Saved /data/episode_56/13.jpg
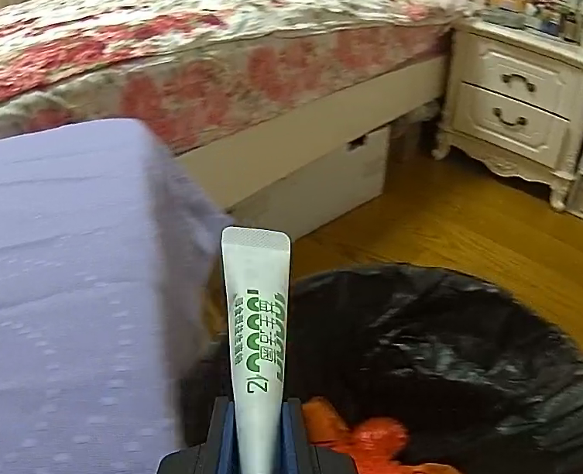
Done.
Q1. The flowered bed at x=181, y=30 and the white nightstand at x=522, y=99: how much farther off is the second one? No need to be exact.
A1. roughly 0.66 m

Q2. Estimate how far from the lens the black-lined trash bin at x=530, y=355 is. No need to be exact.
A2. roughly 0.31 m

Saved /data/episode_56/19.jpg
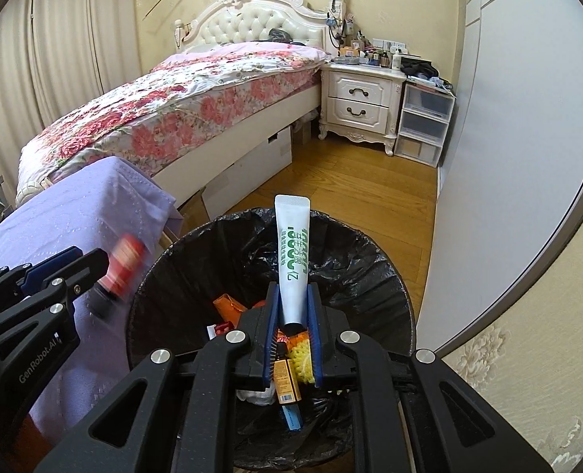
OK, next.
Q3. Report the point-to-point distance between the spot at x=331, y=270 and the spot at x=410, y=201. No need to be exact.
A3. roughly 1.08 m

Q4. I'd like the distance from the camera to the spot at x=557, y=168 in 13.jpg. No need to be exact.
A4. roughly 1.47 m

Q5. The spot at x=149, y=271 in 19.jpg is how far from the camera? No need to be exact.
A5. roughly 0.23 m

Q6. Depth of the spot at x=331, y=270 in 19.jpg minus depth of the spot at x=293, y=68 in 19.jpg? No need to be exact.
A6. roughly -0.78 m

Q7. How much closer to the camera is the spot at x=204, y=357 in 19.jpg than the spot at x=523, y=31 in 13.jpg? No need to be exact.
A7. 1.36 m

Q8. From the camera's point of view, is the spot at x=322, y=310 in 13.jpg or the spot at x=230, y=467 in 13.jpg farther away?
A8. the spot at x=322, y=310 in 13.jpg

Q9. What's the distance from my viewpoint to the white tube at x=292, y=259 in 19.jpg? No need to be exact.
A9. roughly 0.13 m

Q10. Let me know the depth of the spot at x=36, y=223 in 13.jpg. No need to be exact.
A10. roughly 0.26 m

